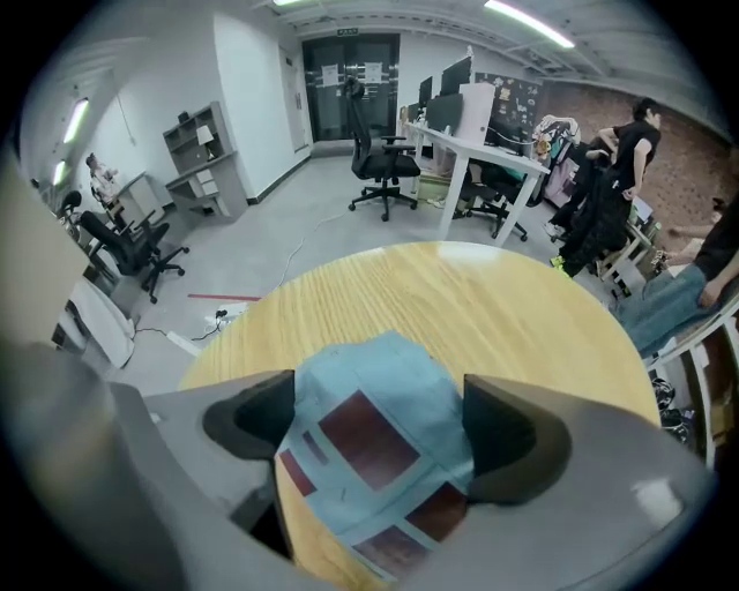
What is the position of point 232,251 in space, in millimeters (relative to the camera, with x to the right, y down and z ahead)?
(-1238, -350, 1250)

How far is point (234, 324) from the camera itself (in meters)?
0.134

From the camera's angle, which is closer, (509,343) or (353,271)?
(509,343)

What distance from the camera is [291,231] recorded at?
138.4 cm

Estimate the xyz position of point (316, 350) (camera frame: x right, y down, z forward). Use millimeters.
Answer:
(-43, 45, 123)

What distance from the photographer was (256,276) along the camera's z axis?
108.4 cm

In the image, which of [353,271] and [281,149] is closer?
[353,271]

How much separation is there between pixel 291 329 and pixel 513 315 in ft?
0.652

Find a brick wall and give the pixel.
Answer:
(680, 120)

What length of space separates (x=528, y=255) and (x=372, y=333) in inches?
71.26

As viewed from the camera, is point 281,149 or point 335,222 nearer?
point 335,222

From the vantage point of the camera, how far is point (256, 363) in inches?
4.52

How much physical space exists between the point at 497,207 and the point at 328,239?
1654mm

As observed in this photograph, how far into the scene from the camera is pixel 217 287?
1.019 metres

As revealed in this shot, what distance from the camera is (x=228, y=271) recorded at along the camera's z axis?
3.639 ft

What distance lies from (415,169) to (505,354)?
4.969 feet

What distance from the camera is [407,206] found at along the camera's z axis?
1.645 meters

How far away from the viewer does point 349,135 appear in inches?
110.72
